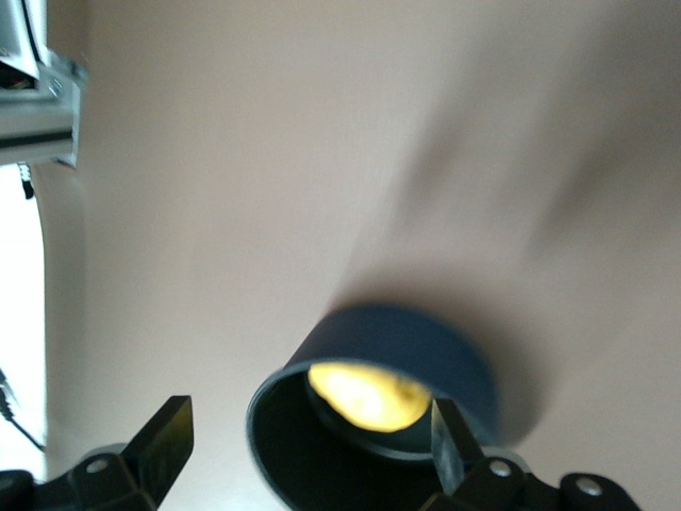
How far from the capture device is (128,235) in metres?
0.373

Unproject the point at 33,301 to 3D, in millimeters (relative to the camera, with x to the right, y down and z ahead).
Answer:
(-349, 50, 460)

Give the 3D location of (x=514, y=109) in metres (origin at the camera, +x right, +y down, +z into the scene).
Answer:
(0.096, -0.083, 0.229)

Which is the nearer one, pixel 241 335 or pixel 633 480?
pixel 633 480

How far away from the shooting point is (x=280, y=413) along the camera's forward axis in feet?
1.030

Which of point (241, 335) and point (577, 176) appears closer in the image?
point (577, 176)

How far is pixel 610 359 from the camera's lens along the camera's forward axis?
260mm

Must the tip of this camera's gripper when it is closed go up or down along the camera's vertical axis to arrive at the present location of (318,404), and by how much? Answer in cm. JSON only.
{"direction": "down", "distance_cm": 6.7}

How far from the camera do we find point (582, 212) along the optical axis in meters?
0.235

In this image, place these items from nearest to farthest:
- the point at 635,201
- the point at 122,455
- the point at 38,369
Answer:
the point at 122,455 → the point at 635,201 → the point at 38,369

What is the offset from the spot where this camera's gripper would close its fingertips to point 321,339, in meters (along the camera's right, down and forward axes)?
(-0.003, -0.005, 0.112)

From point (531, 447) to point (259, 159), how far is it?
0.961 ft

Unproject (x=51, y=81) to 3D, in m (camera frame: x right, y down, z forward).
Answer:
(-0.230, -0.139, 0.322)

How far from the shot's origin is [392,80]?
0.810 ft

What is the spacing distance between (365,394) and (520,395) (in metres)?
0.111

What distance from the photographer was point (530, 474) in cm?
10.7

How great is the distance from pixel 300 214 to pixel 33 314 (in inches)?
14.85

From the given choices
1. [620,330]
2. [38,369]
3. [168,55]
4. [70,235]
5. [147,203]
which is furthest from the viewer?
[38,369]

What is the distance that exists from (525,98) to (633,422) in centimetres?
22.1

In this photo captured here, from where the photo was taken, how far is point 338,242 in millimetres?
299

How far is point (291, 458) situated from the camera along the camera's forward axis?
1.019 feet

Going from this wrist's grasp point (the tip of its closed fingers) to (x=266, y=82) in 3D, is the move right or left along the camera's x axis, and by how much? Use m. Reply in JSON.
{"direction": "left", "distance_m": 0.041}

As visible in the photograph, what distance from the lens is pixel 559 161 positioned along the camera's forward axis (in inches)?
9.07

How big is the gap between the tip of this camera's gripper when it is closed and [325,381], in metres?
0.141

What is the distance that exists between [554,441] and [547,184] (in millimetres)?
188

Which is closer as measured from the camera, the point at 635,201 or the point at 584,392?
the point at 635,201

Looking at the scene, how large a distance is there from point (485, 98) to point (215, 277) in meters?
0.250
